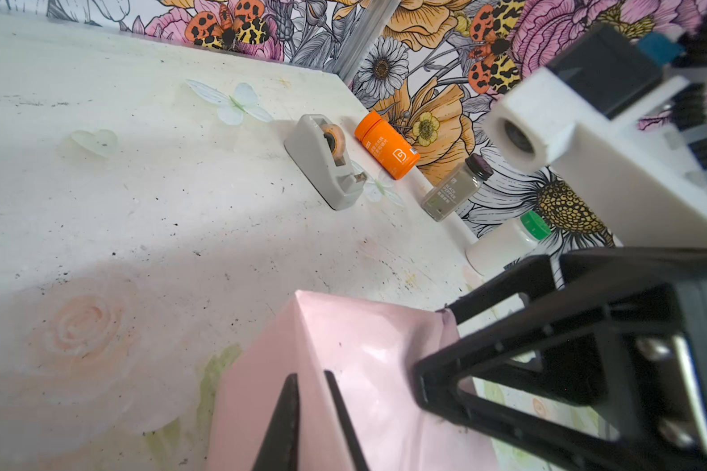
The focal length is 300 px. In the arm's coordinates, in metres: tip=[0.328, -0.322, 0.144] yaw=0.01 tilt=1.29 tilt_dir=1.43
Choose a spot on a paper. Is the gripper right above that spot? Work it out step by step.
Paper: at (357, 348)
Going straight down, the gripper lands at: (201, 464)
Offset right in the image ≈ 0.020 m
Offset up in the image ≈ 0.018 m
Image right, in the arm's axes = (cos(yaw), sin(yaw)) = (cos(0.01), sin(0.01)) = (1.000, 0.010)
Image up, in the arm's axes = (-sin(yaw), cos(yaw)) = (-0.010, 1.000)
Move = offset right × image right + offset up × image up = 0.020 × (1.000, 0.010) + 0.018 × (-0.010, 1.000) = (0.020, 0.018) m
Goal = tip + move = (0.328, -0.322) + (0.020, 0.018) = (0.348, -0.304) m
Distance to move = √(0.020² + 0.018²) = 0.027 m
Lined up (within 0.02 m)? 0.027 ≥ 0.02, so no
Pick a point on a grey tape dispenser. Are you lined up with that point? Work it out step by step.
Grey tape dispenser: at (325, 162)
Going straight down, the gripper lands at: (201, 464)
Offset right in the image ≈ 0.071 m
Offset up in the image ≈ 0.282 m
Image right, in the arm's axes = (cos(yaw), sin(yaw)) = (cos(0.01), sin(0.01)) = (1.000, 0.010)
Image up, in the arm's axes = (-sin(yaw), cos(yaw)) = (-0.010, 1.000)
Move = offset right × image right + offset up × image up = 0.071 × (1.000, 0.010) + 0.282 × (-0.010, 1.000) = (0.068, 0.283) m
Goal = tip + move = (0.328, -0.322) + (0.068, 0.283) = (0.396, -0.039) m
Distance to move = √(0.068² + 0.283²) = 0.291 m
Lined up (within 0.02 m)? 0.291 ≥ 0.02, so no
